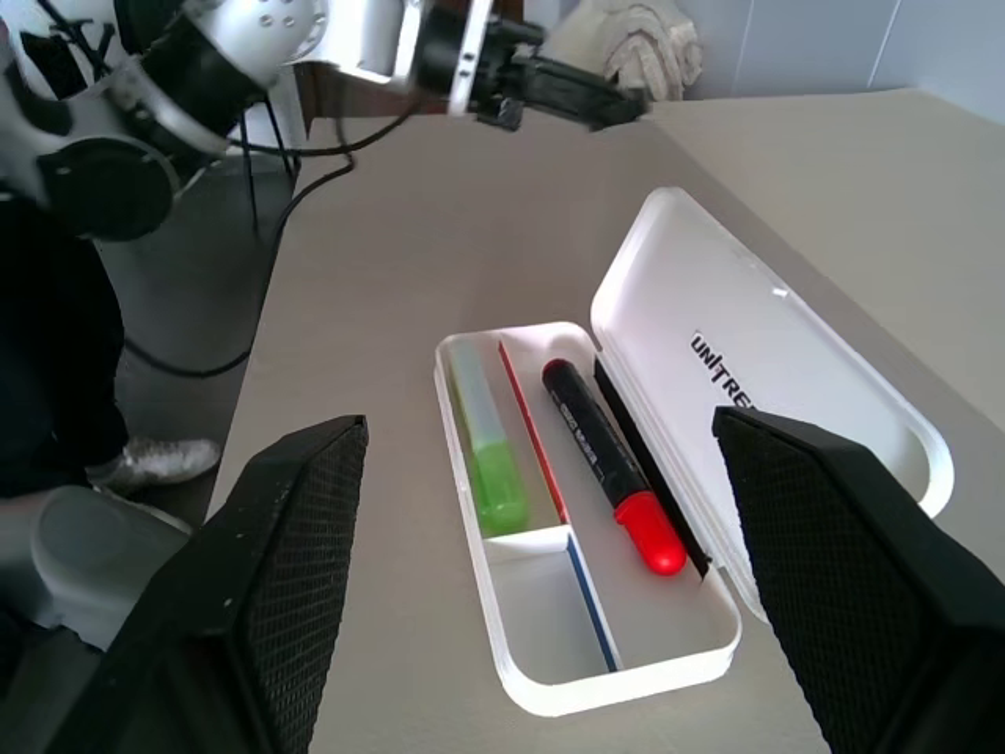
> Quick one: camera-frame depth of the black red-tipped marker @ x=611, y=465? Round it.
Roughly 28 cm.
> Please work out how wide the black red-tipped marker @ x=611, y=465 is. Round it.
My estimate is 2 cm.
